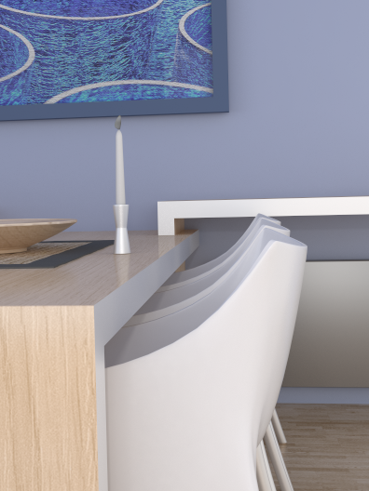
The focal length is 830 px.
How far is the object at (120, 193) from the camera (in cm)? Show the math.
Edges: (119, 115), (122, 253)
Physical size ≈ 34.7 cm
Size in the image = √((122 - 119)² + (253 - 115)²) = 138 px
Depth = focal length × physical size / size in the image = 830 × 34.7 / 138 = 208.7 cm
